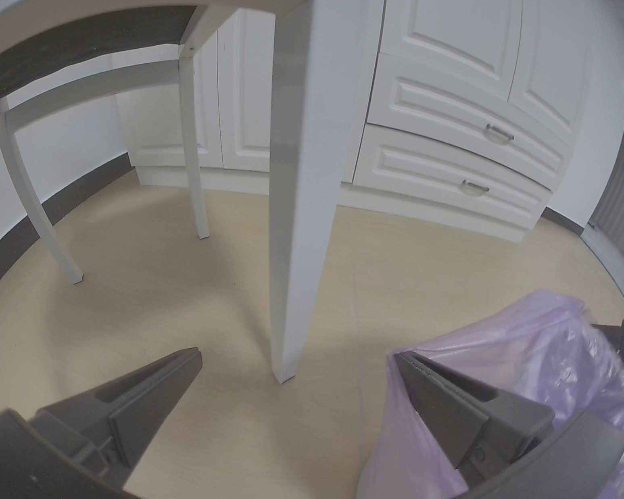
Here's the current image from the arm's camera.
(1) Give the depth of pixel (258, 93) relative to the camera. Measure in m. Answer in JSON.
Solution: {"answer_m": 0.453}
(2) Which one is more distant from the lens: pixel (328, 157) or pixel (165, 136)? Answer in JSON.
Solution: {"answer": "pixel (165, 136)"}
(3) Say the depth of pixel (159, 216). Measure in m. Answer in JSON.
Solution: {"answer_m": 0.507}
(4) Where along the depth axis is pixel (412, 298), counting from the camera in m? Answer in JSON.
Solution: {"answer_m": 0.408}
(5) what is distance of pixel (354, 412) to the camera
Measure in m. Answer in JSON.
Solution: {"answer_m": 0.237}
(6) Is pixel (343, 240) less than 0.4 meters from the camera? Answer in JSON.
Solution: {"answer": false}
